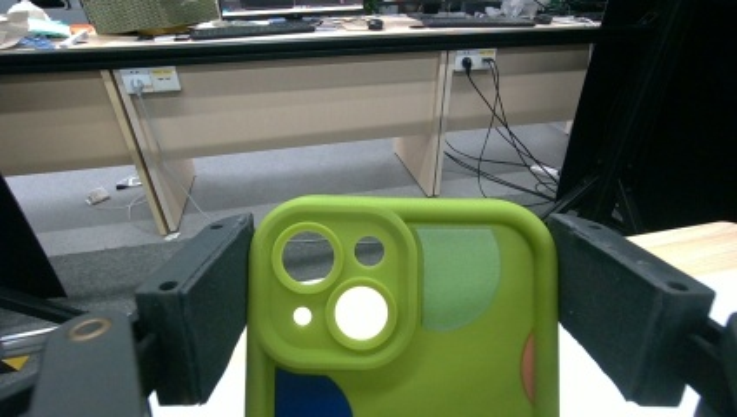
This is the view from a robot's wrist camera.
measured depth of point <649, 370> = 0.06 metres.
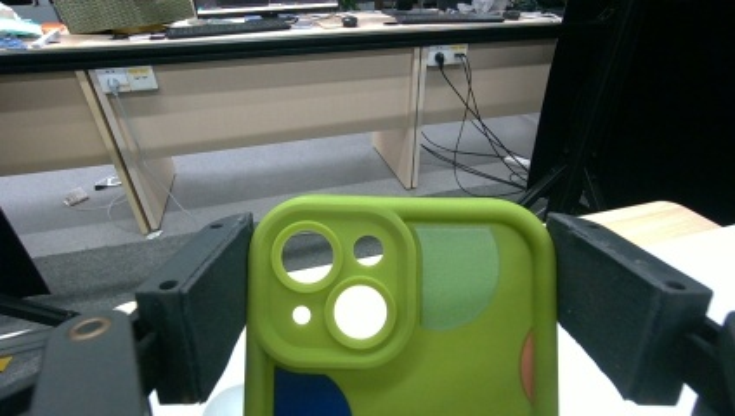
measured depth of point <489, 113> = 1.73 metres.
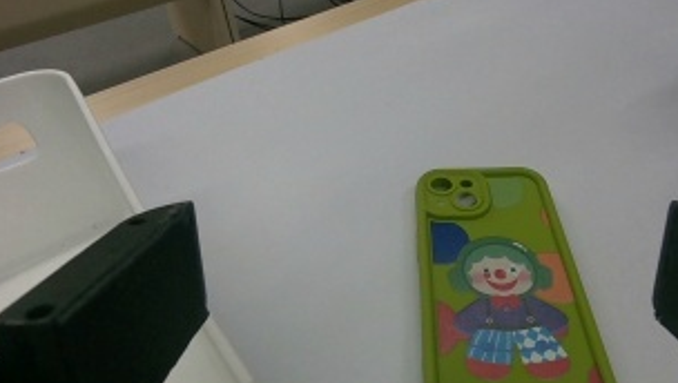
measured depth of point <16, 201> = 0.27 metres.
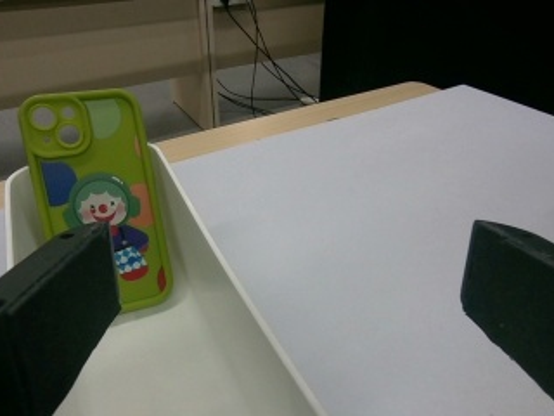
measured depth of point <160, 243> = 0.26 metres.
